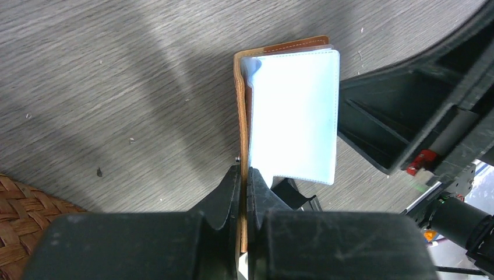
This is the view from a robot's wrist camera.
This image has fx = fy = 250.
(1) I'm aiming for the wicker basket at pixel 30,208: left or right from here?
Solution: Left
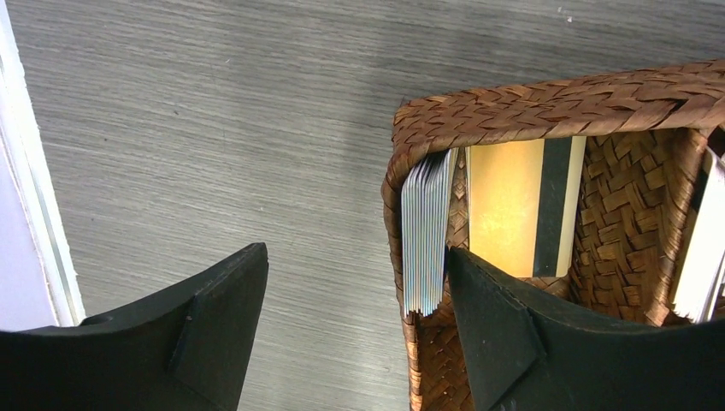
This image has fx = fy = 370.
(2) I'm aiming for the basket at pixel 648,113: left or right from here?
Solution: Right
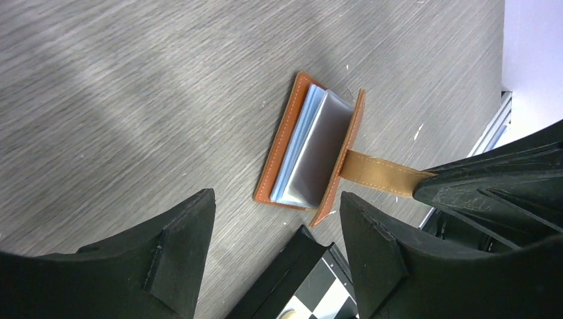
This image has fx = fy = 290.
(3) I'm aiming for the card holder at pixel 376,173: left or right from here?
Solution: Right
